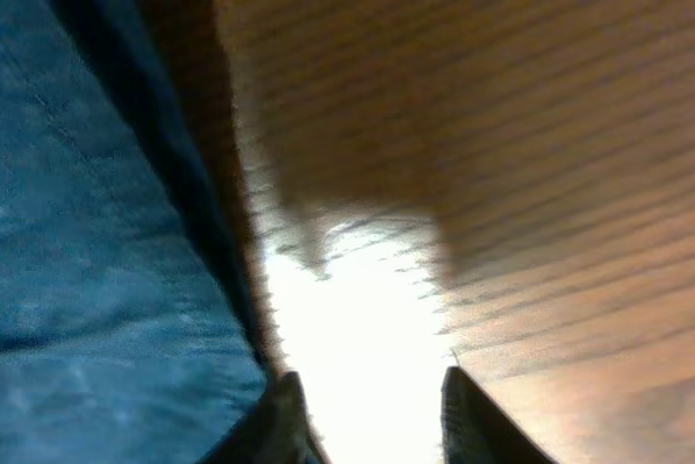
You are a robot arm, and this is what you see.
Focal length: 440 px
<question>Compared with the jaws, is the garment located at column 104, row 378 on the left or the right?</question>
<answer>left</answer>
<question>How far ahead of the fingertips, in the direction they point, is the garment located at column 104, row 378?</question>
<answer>0.028 m</answer>
